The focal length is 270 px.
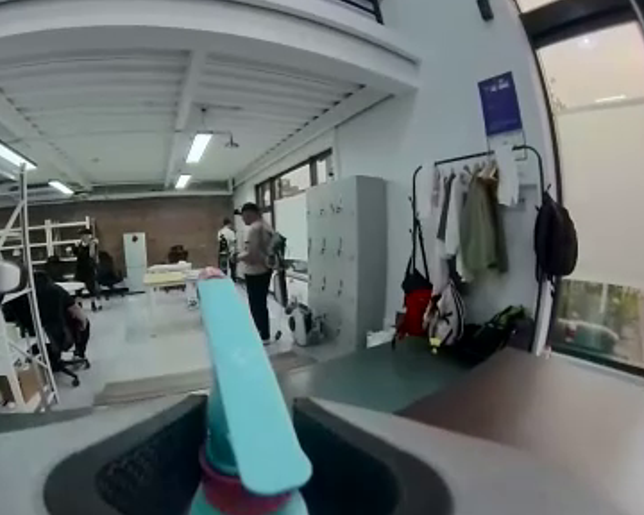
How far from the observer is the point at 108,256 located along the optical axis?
4380 mm

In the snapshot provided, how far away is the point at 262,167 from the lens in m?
4.98

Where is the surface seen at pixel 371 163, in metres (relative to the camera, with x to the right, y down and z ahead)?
(0.555, -1.009, 2.957)

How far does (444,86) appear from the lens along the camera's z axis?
2.12 m

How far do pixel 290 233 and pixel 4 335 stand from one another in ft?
14.26

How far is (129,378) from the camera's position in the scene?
75.53 inches

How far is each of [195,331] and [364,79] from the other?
3402 mm

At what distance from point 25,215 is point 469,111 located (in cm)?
342.7

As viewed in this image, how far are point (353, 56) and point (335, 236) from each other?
5.456 feet

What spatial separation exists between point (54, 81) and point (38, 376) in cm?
252.6

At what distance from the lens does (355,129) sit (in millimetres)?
3089

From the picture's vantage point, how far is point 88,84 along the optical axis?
1.66 metres

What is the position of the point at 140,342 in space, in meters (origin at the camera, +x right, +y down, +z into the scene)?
(-2.155, 1.054, 2.726)

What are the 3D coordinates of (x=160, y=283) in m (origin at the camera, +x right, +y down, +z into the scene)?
(-2.105, 0.343, 3.145)

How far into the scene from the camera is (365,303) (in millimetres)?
2784

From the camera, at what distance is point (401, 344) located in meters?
2.29

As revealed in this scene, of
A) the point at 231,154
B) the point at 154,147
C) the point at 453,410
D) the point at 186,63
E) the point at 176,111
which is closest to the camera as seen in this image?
the point at 453,410

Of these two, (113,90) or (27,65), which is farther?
(113,90)

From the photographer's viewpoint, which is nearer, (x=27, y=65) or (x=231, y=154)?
(x=27, y=65)

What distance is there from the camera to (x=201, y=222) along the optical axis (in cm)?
532.6

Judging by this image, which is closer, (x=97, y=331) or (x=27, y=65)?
(x=27, y=65)

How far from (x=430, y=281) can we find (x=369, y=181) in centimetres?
109.2

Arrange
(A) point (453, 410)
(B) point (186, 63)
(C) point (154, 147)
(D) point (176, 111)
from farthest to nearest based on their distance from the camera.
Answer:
1. (C) point (154, 147)
2. (D) point (176, 111)
3. (B) point (186, 63)
4. (A) point (453, 410)
